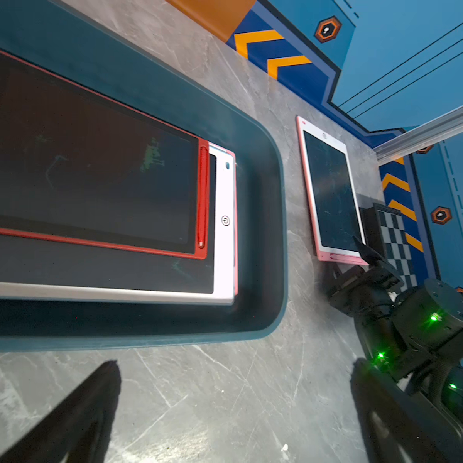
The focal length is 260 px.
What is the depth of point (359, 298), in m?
0.38
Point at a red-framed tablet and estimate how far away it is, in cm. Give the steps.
Location: (67, 159)
Edges: (56, 239), (77, 85)
Size in the image = √((77 − 56)² + (239 − 85)²) = 155 px
Physical size ≈ 14.3 cm
Depth = focal length × physical size / size in the image = 260 × 14.3 / 155 = 24.0 cm
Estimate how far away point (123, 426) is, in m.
0.24
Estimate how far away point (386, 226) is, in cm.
61.4
